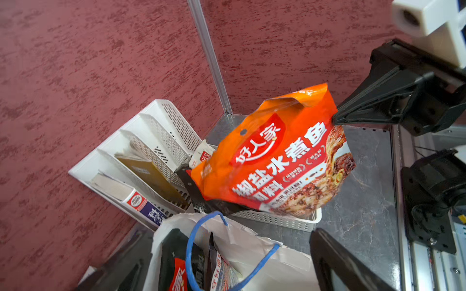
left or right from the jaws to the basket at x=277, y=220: right
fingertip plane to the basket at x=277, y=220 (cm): 23.8
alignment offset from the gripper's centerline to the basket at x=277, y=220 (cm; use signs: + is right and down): 12.2, 27.5
